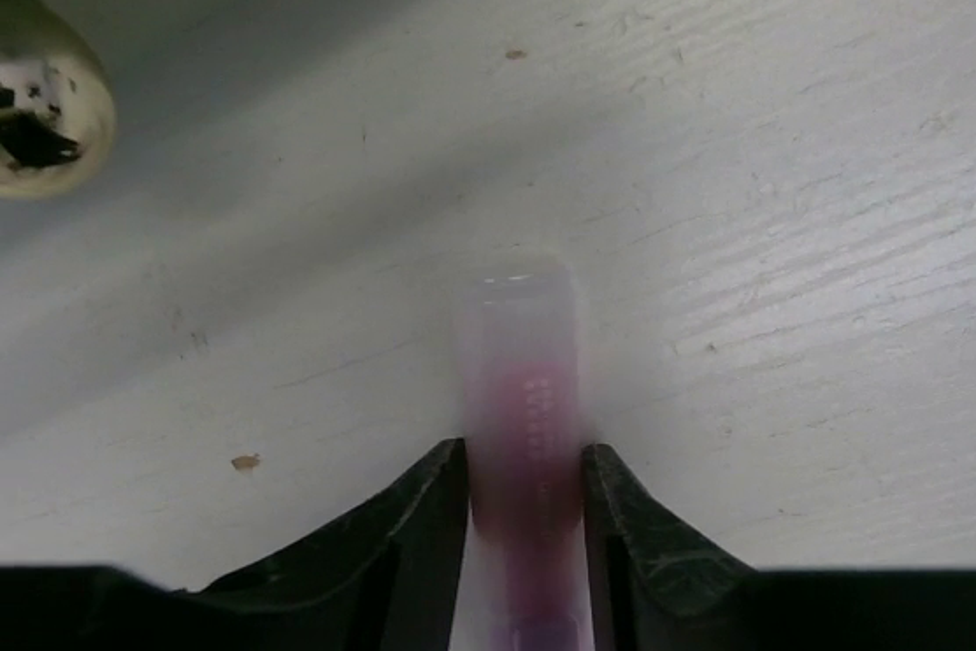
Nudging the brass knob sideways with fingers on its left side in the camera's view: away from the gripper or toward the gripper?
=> toward the gripper
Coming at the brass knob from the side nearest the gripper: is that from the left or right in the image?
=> right
